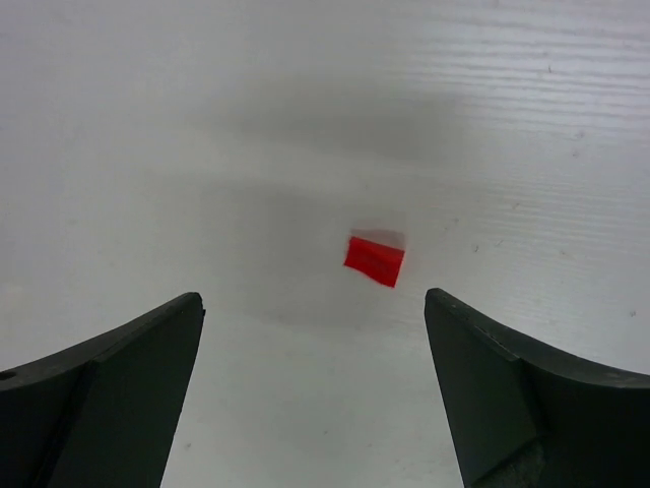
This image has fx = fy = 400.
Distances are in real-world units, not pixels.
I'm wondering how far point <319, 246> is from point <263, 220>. 1.5 inches
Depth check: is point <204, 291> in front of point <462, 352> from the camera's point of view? no
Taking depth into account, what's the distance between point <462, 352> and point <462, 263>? 4.8 inches
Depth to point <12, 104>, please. 10.6 inches
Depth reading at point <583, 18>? 6.8 inches
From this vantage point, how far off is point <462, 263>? 8.7 inches
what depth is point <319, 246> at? 9.5 inches
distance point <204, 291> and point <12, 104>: 7.1 inches
